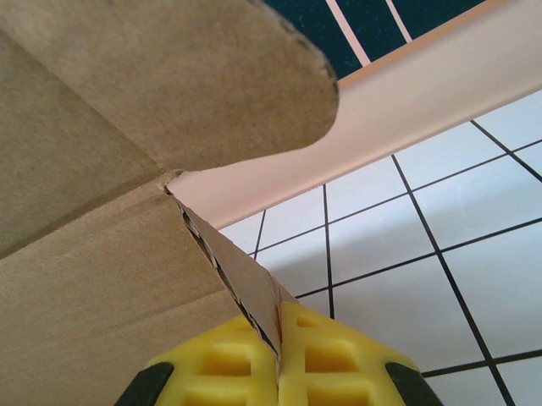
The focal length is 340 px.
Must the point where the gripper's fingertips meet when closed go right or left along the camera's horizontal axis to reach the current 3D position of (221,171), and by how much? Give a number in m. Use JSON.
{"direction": "left", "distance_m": 0.081}

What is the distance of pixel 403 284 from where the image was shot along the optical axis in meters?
0.275

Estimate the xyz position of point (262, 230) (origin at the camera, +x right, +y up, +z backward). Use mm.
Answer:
(-11, -33, -470)

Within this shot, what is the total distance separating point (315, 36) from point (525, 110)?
25.6 cm

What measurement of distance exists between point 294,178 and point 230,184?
0.343 feet

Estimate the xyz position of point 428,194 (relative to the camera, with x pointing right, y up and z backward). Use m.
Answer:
(0.163, 0.012, -0.344)

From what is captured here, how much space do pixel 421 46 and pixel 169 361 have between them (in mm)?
462

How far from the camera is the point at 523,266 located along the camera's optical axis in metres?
0.232

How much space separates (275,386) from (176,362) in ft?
0.067

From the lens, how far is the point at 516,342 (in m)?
0.199

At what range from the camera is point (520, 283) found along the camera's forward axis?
0.737 feet

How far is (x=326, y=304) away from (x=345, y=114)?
27.6cm

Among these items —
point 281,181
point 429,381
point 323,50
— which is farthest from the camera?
point 281,181

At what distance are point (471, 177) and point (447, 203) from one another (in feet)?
0.134

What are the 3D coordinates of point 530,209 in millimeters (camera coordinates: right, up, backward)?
(209, -2, -266)

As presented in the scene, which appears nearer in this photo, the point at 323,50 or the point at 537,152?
the point at 537,152

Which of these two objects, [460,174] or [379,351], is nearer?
[379,351]

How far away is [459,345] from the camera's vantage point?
215 millimetres

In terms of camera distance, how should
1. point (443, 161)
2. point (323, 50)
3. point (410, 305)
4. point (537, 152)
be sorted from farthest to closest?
point (323, 50) → point (443, 161) → point (537, 152) → point (410, 305)

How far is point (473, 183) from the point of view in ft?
1.059

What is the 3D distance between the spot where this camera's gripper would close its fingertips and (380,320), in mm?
195

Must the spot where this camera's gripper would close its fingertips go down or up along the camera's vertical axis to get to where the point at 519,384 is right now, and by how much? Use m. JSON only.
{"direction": "down", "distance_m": 0.064}

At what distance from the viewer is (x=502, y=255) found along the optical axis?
0.248m

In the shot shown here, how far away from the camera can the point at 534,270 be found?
0.745 ft

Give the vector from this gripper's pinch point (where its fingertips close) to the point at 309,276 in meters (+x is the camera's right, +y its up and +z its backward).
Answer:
(0.038, -0.037, -0.251)

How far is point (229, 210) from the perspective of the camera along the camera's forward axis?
570 millimetres

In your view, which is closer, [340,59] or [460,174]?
[460,174]
